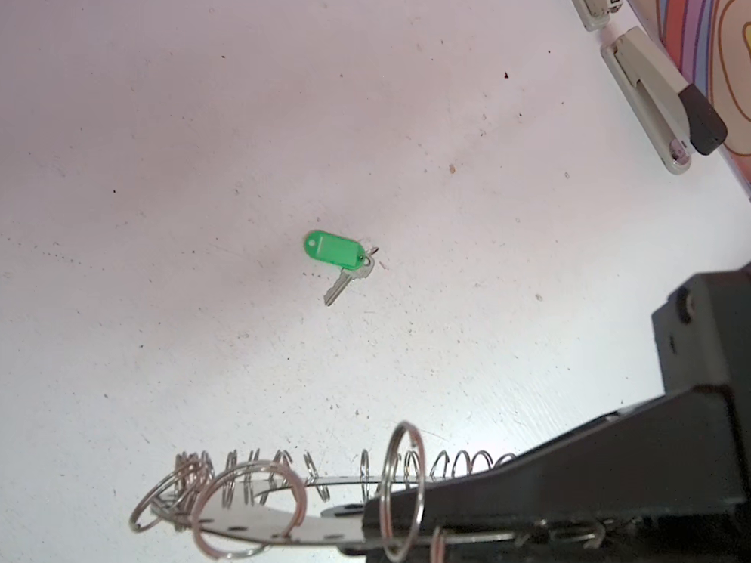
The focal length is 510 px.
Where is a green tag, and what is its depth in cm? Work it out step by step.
Position in the image: (333, 249)
Endpoints: (304, 240), (364, 259)
Span in the image = sqrt((364 - 304)**2 + (259 - 240)**2) = 63 px
Actual span ~ 4.9 cm
Distance = focal length * actual span / span in the image = 510 * 4.9 / 63 = 39.7 cm
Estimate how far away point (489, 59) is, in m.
0.495
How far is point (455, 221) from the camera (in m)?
0.454
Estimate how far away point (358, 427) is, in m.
0.394
